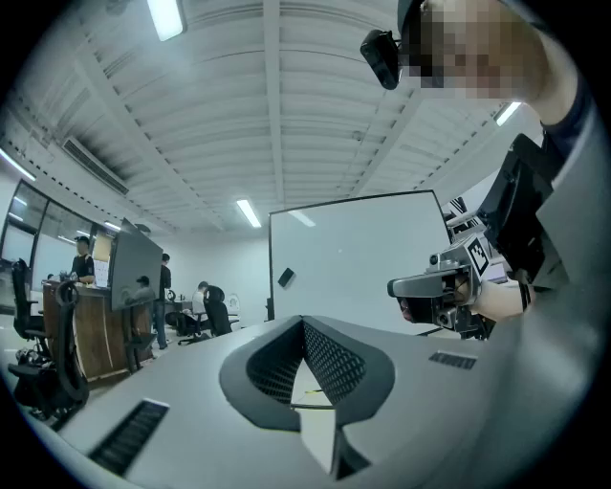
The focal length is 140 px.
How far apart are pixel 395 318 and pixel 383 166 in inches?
100.67

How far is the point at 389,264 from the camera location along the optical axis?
2.572 feet

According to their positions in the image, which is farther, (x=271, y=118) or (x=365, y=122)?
(x=365, y=122)

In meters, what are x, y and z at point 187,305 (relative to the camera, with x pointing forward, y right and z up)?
(3.032, -3.119, -1.649)

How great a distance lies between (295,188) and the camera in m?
2.744

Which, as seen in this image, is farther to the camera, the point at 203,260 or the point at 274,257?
the point at 203,260

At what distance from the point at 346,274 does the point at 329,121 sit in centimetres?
178.0

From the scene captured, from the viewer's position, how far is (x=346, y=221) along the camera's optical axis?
0.889 meters

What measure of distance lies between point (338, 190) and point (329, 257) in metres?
2.502

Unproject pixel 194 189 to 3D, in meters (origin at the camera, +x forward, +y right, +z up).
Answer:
(2.289, -2.160, 1.060)

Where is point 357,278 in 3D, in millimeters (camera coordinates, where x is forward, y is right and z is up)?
(800, 299, -200)

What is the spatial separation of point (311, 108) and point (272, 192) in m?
1.791

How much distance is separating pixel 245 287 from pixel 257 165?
3.023 metres

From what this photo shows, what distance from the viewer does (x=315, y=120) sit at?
4.588 ft

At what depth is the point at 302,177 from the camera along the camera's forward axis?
8.029 feet

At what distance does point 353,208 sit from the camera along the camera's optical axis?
902mm

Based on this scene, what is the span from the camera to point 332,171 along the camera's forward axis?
2.354 m

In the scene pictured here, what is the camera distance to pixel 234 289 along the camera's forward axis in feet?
11.713

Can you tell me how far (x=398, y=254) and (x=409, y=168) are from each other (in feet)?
8.481

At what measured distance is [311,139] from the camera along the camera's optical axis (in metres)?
1.679

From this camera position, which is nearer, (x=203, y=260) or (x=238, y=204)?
(x=238, y=204)

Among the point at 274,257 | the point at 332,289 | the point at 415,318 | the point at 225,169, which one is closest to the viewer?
the point at 415,318

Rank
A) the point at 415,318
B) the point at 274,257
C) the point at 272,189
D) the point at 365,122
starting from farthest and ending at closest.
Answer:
the point at 272,189
the point at 365,122
the point at 274,257
the point at 415,318
